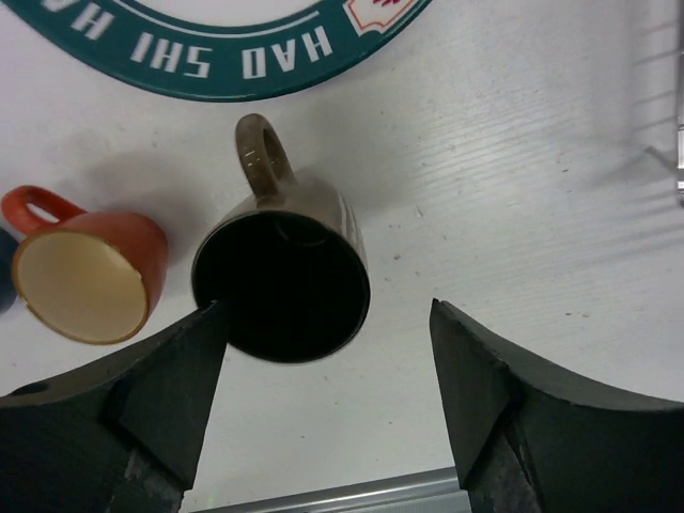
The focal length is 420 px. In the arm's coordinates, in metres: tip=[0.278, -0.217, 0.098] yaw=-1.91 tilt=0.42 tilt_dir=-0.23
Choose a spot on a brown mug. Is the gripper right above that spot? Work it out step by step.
Brown mug: pixel (283, 274)
Spot straight below the gripper: (339, 234)
Gap right in the image ≈ -0.025 m
Gap up in the image ≈ -0.009 m
Image right, in the arm's axes = (cos(yaw), sin(yaw)) = (cos(-1.91), sin(-1.91)) = (-0.333, -0.943)
Image up, in the arm's axes = (-sin(yaw), cos(yaw)) = (0.943, -0.333)
Move = gap right * image right + gap up * image up = -0.025 * (-0.333, -0.943) + (-0.009) * (0.943, -0.333) = (0.000, 0.027) m
Goal = tip + move = (0.278, -0.217) + (0.000, 0.027) = (0.278, -0.190) m
Distance to move = sqrt(0.000^2 + 0.027^2) = 0.027 m
Lined up (within 0.02 m)? 0.027 >= 0.02, so no
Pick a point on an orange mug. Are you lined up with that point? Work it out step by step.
Orange mug: pixel (92, 274)
Spot straight below the gripper: (339, 234)
Gap right in the image ≈ -0.113 m
Gap up in the image ≈ -0.004 m
Image right, in the arm's axes = (cos(yaw), sin(yaw)) = (cos(-1.91), sin(-1.91)) = (-0.333, -0.943)
Image up, in the arm's axes = (-sin(yaw), cos(yaw)) = (0.943, -0.333)
Move = gap right * image right + gap up * image up = -0.113 * (-0.333, -0.943) + (-0.004) * (0.943, -0.333) = (0.034, 0.108) m
Goal = tip + move = (0.278, -0.217) + (0.034, 0.108) = (0.312, -0.109) m
Distance to move = sqrt(0.034^2 + 0.108^2) = 0.113 m
Lined up (within 0.02 m)? 0.113 >= 0.02, so no
